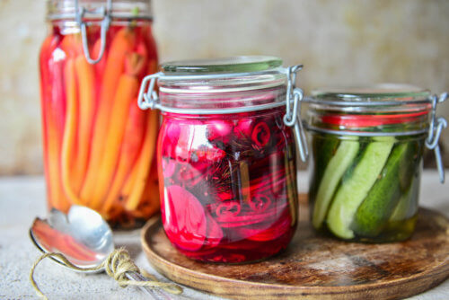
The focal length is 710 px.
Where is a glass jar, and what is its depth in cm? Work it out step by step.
Location: (226, 157)
Edges: (219, 60), (233, 261)
Apparent span = √((233 − 219)² + (261 − 60)²) = 201 px
Real span ≈ 13.9 cm
Depth = focal length × real span ÷ apparent span = 710 × 13.9 ÷ 201 = 49.1 cm
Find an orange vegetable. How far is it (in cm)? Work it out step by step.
Location: (106, 107)
Edges: (86, 198), (124, 28)
Apparent span = √((124 − 86)² + (198 − 28)²) = 174 px
Real span ≈ 13.8 cm
Depth = focal length × real span ÷ apparent span = 710 × 13.8 ÷ 174 = 56.3 cm
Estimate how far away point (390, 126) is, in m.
0.52
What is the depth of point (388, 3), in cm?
69.7
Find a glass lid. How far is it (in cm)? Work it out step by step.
Location: (222, 66)
Edges: (161, 68), (281, 62)
Apparent span = √((281 − 161)² + (68 − 62)²) = 120 px
Real span ≈ 8.2 cm
Depth = focal length × real span ÷ apparent span = 710 × 8.2 ÷ 120 = 48.5 cm
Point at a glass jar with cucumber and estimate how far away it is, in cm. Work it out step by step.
Location: (371, 158)
Edges: (351, 239), (387, 84)
Apparent span = √((387 − 351)² + (239 − 84)²) = 159 px
Real span ≈ 11.6 cm
Depth = focal length × real span ÷ apparent span = 710 × 11.6 ÷ 159 = 51.8 cm
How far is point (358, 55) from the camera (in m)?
0.71
